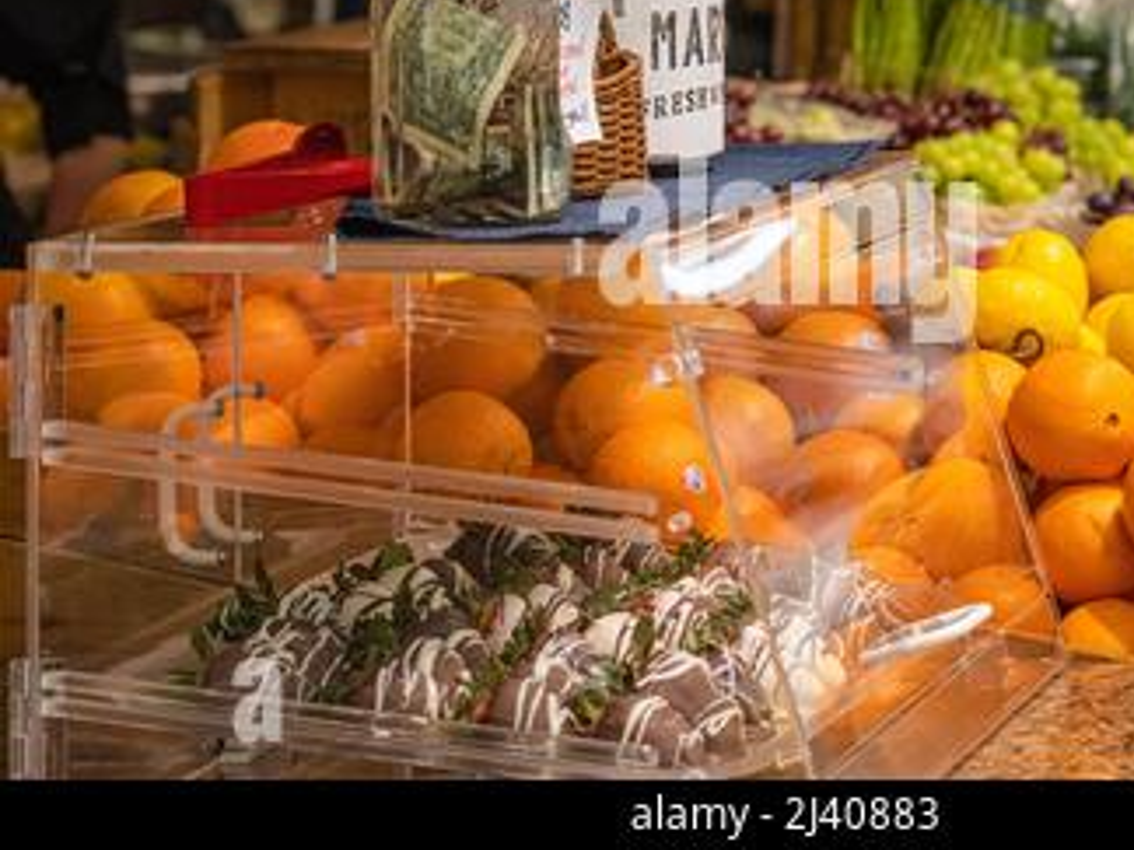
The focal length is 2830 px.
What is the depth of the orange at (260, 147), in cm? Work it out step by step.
Edge pixels: (209, 155), (304, 125)
True size ≈ 8.9 cm
Size in pixels = sqrt((304 - 209)^2 + (155 - 125)^2) = 100 px
Distance from the camera = focal length * true size / size in pixels = 2830 * 8.9 / 100 = 251.9 cm
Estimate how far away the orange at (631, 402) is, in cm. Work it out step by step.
Edge pixels: (552, 439), (682, 384)
True size ≈ 10.9 cm
Size in pixels = sqrt((682 - 552)^2 + (439 - 384)^2) = 141 px
Distance from the camera = focal length * true size / size in pixels = 2830 * 10.9 / 141 = 218.8 cm
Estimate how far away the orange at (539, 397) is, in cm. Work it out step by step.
Edge pixels: (559, 360), (532, 434)
True size ≈ 6.3 cm
Size in pixels = sqrt((559 - 532)^2 + (434 - 360)^2) = 79 px
Distance from the camera = focal length * true size / size in pixels = 2830 * 6.3 / 79 = 225.7 cm
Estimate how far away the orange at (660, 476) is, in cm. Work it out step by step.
Edge pixels: (595, 452), (724, 527)
True size ≈ 11.2 cm
Size in pixels = sqrt((724 - 595)^2 + (527 - 452)^2) = 149 px
Distance from the camera = focal length * true size / size in pixels = 2830 * 11.2 / 149 = 212.7 cm
